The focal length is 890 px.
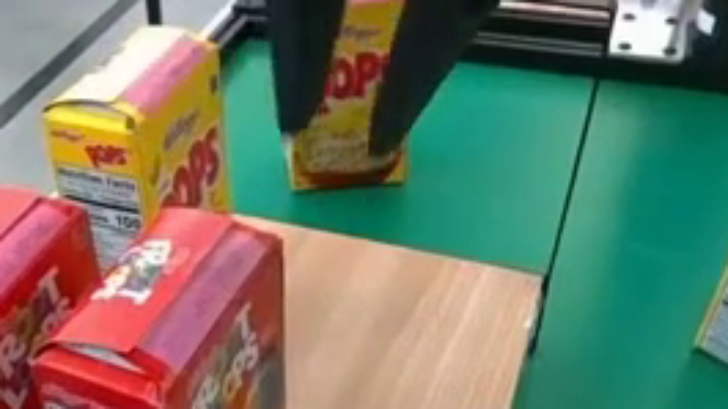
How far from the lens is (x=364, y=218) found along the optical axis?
55.2 cm

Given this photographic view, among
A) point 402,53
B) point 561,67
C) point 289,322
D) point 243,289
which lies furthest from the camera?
point 561,67

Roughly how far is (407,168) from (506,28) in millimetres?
212

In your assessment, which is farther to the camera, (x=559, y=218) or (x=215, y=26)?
(x=215, y=26)

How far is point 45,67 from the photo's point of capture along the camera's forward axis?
2627mm

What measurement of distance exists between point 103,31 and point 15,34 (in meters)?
0.290

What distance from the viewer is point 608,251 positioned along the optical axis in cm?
53.6

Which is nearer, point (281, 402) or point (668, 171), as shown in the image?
point (281, 402)

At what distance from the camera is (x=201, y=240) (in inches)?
9.82

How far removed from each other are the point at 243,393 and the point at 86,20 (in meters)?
2.854

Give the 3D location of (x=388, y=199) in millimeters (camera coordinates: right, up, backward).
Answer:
(13, 3, -569)

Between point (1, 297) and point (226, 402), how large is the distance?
0.070m

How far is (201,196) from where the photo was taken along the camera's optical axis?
37.1 centimetres

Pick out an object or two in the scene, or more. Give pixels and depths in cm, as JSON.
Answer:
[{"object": "yellow carton", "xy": [135, 146], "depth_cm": 31.3}]

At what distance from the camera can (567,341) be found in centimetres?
47.1

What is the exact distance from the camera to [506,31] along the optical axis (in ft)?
2.476

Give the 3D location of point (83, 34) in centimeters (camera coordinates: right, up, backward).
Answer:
(-90.0, 55.0, -281.9)

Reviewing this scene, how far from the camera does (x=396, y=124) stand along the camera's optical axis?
227 millimetres
